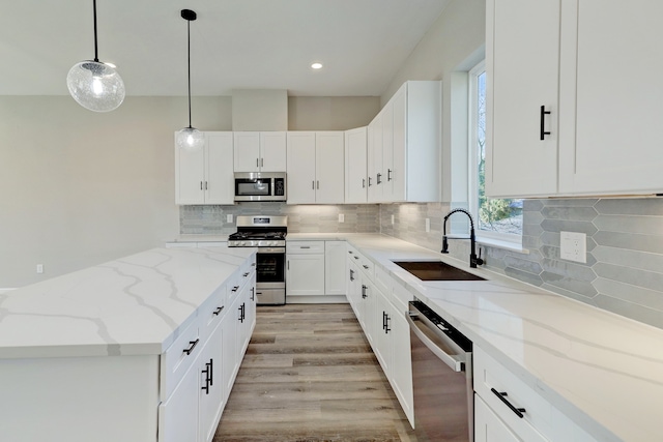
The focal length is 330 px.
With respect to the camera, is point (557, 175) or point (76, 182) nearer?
point (557, 175)

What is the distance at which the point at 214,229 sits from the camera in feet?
15.5

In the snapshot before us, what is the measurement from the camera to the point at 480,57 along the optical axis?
226 cm

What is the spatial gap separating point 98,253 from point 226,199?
2.10 metres

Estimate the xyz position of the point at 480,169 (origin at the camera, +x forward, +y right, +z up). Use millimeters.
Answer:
(2494, 1121, 390)

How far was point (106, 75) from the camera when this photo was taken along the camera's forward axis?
1.85m

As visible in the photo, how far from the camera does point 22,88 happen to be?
172 inches

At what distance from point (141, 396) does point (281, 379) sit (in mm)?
1558

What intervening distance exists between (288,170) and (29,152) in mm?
3677

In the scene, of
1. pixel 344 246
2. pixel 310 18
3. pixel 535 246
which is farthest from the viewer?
pixel 344 246

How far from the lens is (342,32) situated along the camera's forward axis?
3.03 meters

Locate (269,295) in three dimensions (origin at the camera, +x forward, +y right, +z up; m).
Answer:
(4.20, -0.78, -0.95)

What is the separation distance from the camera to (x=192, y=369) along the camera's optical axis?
1.34 metres

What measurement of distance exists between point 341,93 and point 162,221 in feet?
10.4

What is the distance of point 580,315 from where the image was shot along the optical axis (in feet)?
3.90

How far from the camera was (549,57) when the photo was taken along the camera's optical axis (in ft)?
3.64

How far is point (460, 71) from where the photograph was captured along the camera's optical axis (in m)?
2.47

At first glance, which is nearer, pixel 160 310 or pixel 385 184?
pixel 160 310

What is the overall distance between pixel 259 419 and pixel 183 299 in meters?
1.05

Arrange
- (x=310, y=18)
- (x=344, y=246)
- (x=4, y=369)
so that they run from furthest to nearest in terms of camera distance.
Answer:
(x=344, y=246) > (x=310, y=18) > (x=4, y=369)

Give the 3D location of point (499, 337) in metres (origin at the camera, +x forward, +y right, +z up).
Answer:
(0.99, 0.51, -0.35)

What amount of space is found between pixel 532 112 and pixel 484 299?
2.47 feet
